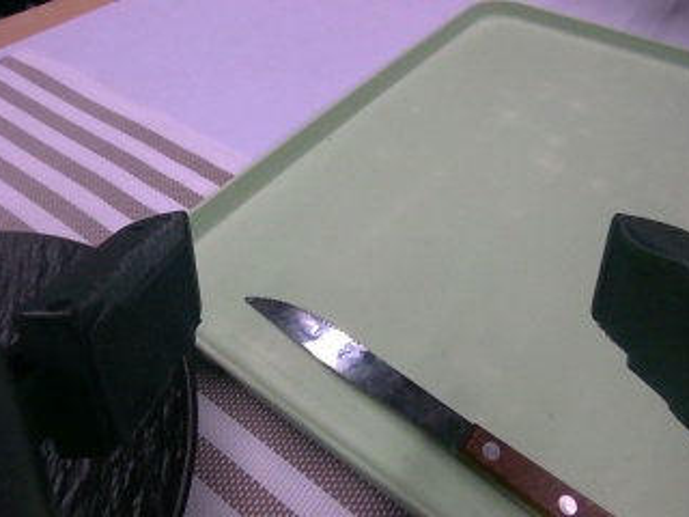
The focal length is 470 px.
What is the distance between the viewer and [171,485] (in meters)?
0.15

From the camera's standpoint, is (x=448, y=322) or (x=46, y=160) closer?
(x=448, y=322)

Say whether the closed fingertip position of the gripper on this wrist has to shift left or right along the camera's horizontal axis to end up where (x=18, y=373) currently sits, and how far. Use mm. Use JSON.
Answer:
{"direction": "left", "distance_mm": 58}

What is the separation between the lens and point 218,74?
0.34 meters

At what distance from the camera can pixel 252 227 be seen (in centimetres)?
23.7

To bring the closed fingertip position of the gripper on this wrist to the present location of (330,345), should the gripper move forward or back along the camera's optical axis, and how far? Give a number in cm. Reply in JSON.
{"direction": "forward", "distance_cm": 8.2}

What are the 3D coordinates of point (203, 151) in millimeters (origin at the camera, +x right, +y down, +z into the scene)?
(-84, -64, 283)

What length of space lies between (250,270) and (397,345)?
77mm

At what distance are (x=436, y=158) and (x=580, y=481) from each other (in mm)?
179

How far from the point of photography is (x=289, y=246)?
0.23 m

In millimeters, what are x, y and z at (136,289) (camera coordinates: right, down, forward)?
(-32, 5, 74)

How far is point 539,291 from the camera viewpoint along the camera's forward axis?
21.0 cm

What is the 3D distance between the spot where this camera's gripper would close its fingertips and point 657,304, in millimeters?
52

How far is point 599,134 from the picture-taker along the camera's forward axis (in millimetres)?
287

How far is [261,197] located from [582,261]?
6.51 inches

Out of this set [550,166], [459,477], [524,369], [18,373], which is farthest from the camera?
[550,166]

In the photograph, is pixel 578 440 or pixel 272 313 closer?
pixel 578 440

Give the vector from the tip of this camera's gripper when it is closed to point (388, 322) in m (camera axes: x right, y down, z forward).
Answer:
(0.005, 0.025, 0.090)

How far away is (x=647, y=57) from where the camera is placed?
1.134 ft

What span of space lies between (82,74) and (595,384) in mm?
377

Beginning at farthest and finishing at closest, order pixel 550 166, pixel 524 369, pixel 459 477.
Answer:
pixel 550 166 → pixel 524 369 → pixel 459 477

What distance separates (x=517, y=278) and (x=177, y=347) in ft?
0.56

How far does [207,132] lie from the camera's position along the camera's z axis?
296mm

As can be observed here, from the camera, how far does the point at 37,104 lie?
31.8 cm

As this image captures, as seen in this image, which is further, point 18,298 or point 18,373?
point 18,298

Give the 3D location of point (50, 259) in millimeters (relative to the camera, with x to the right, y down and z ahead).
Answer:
(-126, 0, 205)

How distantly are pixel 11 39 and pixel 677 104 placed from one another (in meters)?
0.50
